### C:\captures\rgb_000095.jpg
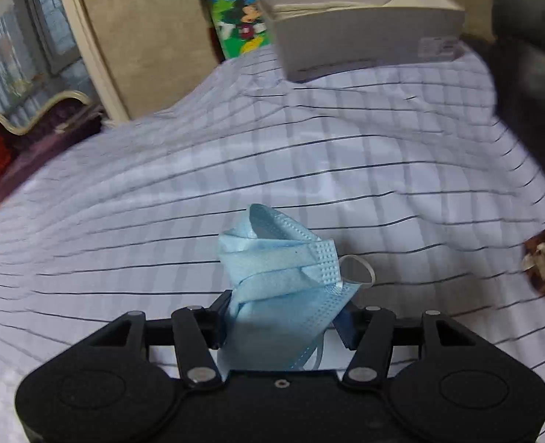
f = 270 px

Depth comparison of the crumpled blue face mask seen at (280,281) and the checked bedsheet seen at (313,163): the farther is the checked bedsheet.
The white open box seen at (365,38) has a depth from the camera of 323mm.
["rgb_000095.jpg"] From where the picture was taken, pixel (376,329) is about 77mm away.
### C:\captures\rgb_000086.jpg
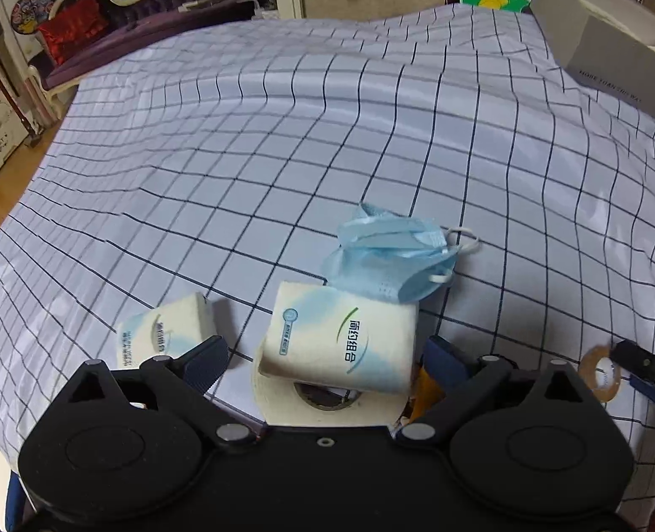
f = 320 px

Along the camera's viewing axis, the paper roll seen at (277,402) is 164mm out.
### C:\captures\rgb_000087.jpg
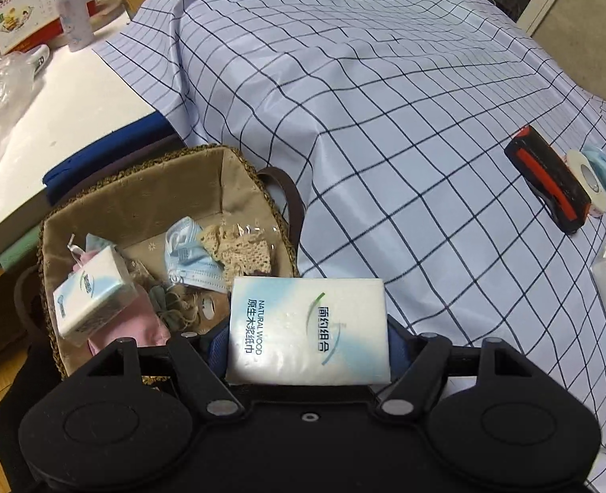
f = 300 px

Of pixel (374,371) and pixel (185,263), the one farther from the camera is pixel (185,263).
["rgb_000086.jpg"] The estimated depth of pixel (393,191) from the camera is 252mm.
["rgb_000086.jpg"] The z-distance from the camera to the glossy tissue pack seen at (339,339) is 149mm.
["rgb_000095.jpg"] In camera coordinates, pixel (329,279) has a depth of 115mm.
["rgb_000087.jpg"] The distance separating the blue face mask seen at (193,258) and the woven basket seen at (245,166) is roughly 101mm.
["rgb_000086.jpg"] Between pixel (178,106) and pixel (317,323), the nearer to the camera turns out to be pixel (317,323).
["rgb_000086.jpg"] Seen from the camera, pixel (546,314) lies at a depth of 189mm.
